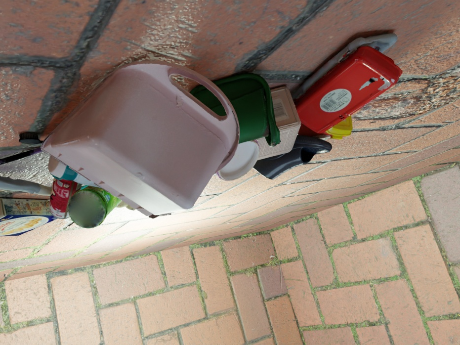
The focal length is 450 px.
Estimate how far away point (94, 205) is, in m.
0.853
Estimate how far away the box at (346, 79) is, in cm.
73.1
